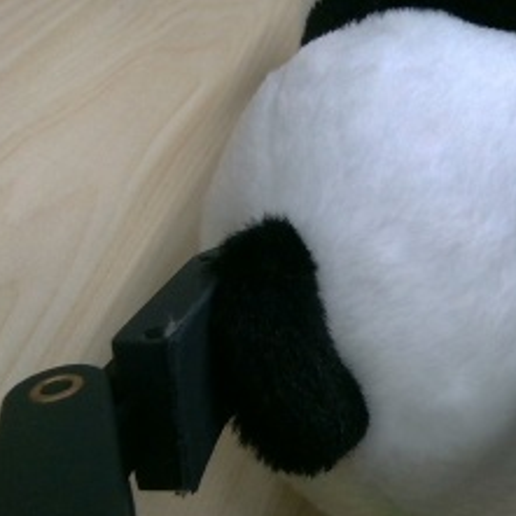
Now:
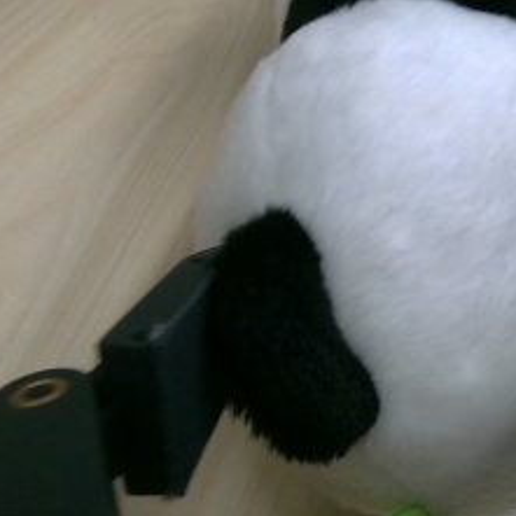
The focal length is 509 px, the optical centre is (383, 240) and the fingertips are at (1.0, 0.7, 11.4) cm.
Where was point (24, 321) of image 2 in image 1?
[44, 314]
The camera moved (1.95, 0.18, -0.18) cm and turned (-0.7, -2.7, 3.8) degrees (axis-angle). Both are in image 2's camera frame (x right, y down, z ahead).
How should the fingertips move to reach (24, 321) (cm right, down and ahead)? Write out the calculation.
Match in image 1: (44, 314)
Lens distortion: small
With the camera's turn undone = (44, 314) rotated by (0.7, 2.7, -3.8) degrees = (83, 326)
Shift in x = 83 - 24 = 59 px
Pixels from centre = 83 - 383 = -300 px
Depth = (focal length * move right - pixels from centre * move ahead) / shift = (509 * 1.95 - (-300) * (-0.18)) / 59 = (992.55 - 54) / 59 = 938.55 / 59 = 15.9 cm
Right of the camera = (x - centre x) * depth / focal length = (24 - 383) * 15.9 / 509 = -11.2 cm
Down from the camera = (y - centre y) * depth / focal length = (321 - 240) * 15.9 / 509 = 2.5 cm
Offset = (right, down, depth) - fingertips = (-11.2, 2.5, 15.9) - (1.0, 0.7, 11.4) = (-12.2, 1.8, 4.5) cm
Between the fingers? no
